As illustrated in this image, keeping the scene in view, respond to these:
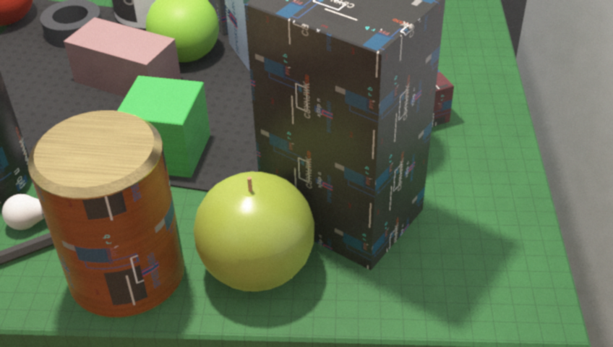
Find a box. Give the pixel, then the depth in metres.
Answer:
(347, 111), 0.443 metres

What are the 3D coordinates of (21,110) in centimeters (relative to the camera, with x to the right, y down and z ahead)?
(-23.2, -5.1, 64.7)

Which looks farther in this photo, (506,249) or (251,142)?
(251,142)

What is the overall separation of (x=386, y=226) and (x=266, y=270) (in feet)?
0.287

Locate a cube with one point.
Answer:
(173, 118)

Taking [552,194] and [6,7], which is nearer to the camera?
[6,7]

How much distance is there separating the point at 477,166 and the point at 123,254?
0.273m

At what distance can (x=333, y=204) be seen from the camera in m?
0.499

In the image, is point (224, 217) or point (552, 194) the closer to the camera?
point (224, 217)

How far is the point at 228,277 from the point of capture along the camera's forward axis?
1.556 ft

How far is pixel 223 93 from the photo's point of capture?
0.659 metres

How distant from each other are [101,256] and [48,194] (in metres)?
0.049

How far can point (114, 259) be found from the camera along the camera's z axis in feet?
1.483

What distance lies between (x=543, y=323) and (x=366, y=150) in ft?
0.506

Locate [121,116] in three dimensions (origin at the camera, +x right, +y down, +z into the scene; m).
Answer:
(-0.107, -0.033, 0.463)

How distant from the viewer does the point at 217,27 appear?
679 millimetres

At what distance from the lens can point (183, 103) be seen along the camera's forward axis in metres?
0.566

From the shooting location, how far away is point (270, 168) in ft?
1.695

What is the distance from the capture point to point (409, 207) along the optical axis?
53.0cm
